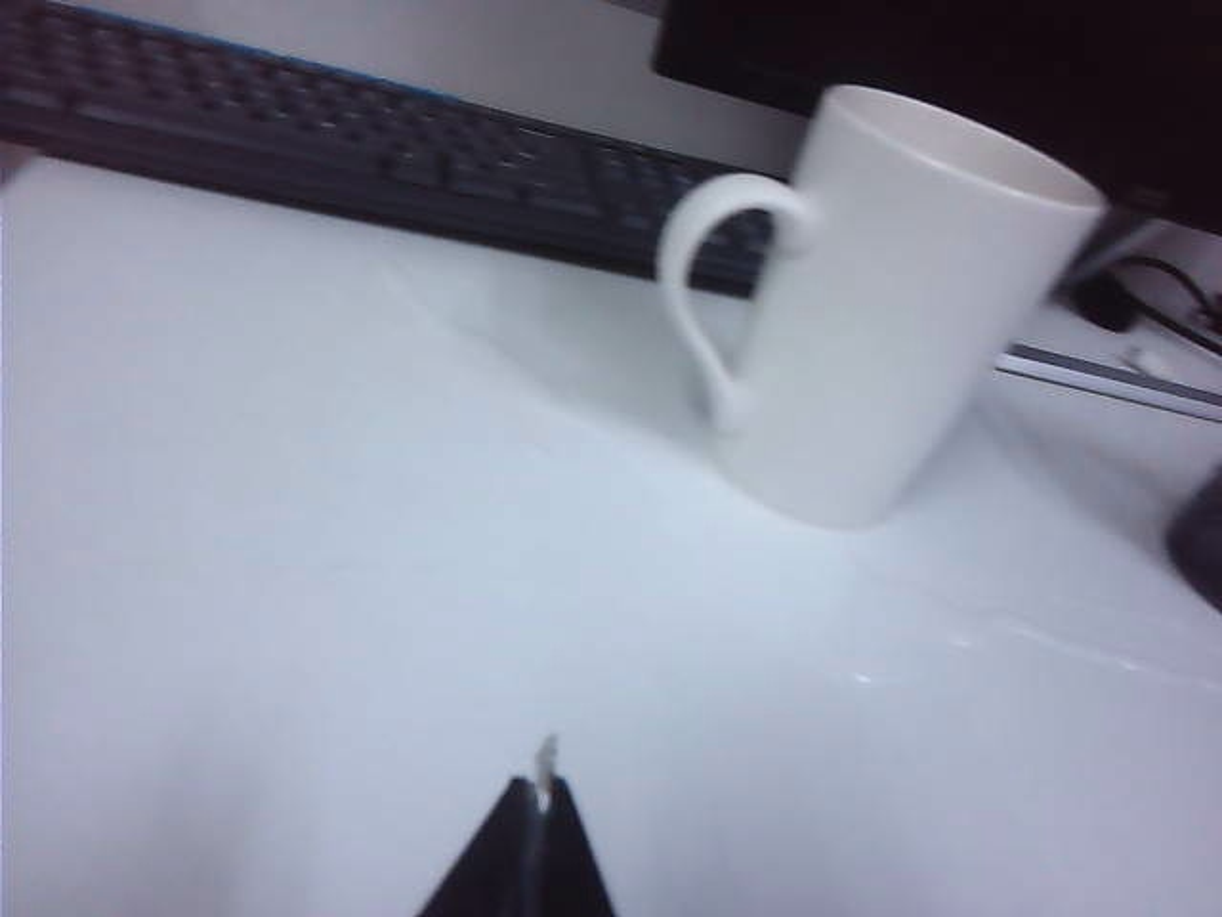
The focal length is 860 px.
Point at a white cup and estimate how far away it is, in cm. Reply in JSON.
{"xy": [927, 228], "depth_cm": 22.9}
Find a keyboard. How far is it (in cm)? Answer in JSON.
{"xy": [107, 90], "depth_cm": 34.5}
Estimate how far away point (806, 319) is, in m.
0.260
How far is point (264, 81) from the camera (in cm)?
40.2
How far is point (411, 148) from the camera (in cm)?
39.0
